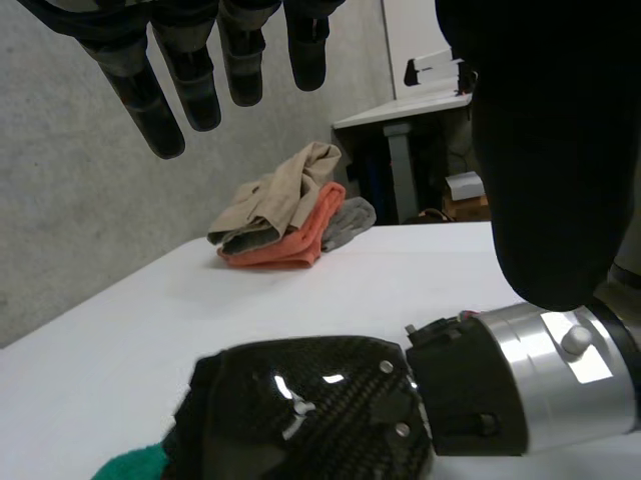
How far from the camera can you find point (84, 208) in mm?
757

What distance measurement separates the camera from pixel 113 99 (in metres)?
0.815

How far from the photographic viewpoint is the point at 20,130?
2.166ft

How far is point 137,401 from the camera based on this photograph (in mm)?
421

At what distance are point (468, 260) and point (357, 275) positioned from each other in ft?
0.538

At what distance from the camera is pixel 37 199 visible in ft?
2.239

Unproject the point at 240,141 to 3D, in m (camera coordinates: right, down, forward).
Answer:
(-0.247, -0.313, 1.203)

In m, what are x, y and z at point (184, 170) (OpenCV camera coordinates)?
(-0.346, -0.185, 0.993)

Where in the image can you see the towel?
(131, 466)

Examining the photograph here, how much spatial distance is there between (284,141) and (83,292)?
0.890m

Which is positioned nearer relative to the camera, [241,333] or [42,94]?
[241,333]

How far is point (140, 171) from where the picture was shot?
0.876 m

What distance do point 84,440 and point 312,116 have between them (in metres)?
1.463

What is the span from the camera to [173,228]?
95.9 cm

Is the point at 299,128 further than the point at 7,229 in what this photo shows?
Yes

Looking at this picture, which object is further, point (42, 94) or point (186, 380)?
point (42, 94)

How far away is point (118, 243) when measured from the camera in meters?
0.822

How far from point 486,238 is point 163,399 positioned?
0.511 m
